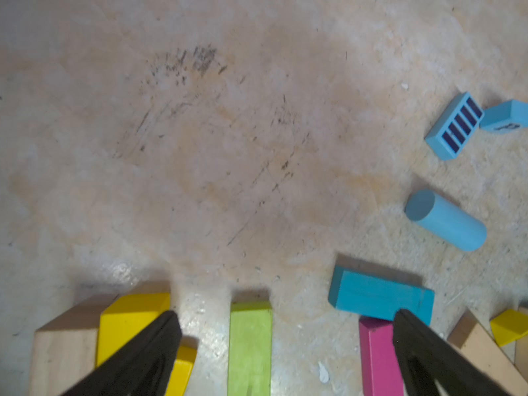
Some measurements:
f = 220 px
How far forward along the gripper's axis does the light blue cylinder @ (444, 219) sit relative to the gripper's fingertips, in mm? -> 90 mm
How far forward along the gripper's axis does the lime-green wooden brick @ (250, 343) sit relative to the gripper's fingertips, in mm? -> 32 mm
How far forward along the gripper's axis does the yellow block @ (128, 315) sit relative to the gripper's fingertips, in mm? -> 21 mm
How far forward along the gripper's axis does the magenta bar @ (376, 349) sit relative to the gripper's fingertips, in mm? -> 43 mm
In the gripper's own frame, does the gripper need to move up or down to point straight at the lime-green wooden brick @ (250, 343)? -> down
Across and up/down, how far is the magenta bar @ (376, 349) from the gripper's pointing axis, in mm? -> 72 mm right, 92 mm down
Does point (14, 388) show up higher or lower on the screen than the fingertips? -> lower
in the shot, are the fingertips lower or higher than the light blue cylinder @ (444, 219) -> lower
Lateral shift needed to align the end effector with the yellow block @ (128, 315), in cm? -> 9 cm left
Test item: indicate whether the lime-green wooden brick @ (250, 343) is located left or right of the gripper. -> left
